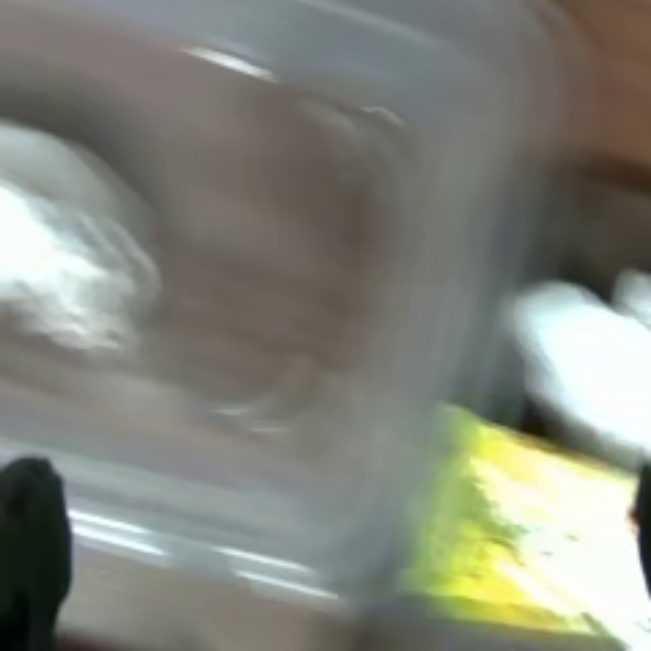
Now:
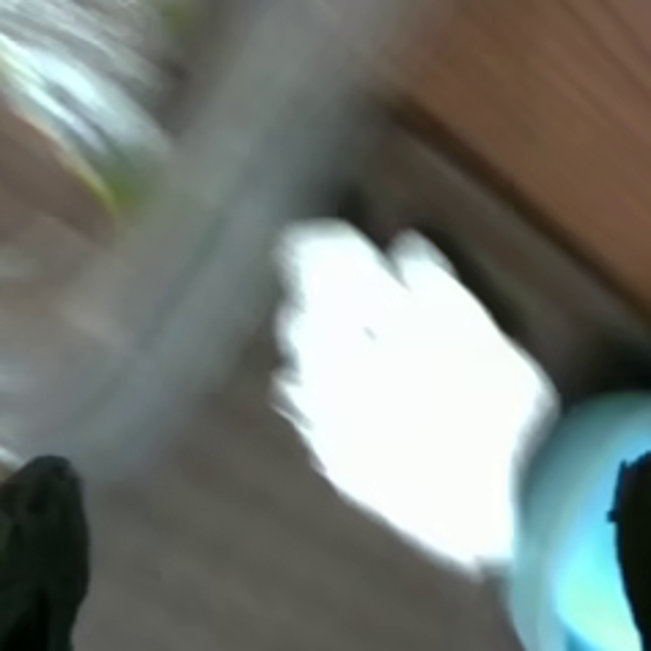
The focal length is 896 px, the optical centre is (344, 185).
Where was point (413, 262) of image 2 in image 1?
[645, 302]
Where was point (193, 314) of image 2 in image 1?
[459, 412]
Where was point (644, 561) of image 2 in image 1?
on the gripper
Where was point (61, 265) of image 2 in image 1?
[331, 401]
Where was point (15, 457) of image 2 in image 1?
[343, 581]
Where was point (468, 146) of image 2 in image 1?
out of view
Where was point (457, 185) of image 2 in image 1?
out of view
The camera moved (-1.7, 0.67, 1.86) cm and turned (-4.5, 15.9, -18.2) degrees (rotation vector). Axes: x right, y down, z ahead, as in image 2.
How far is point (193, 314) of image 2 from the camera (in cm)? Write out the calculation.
Same point in image 1: (459, 412)
Lens distortion: small
With the camera's turn undone = (459, 412) rotated by (4.5, -15.9, 18.2) degrees = (147, 327)
Parallax in x = 147 - 193 = -46 px
Pixels from centre = 147 - 344 = -197 px
Depth = (focal length × move right - pixels from centre × move ahead) / parallax = (896 × (-1.7) - (-197) × 1.86) / (-46) = (-1523.2 - (-366.42)) / (-46) = -1156.78 / (-46) = 25.1 cm
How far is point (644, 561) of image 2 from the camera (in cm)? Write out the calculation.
Same point in image 1: it moves with the camera, so can't triangulate
Estimated depth ≈ 8.5 cm
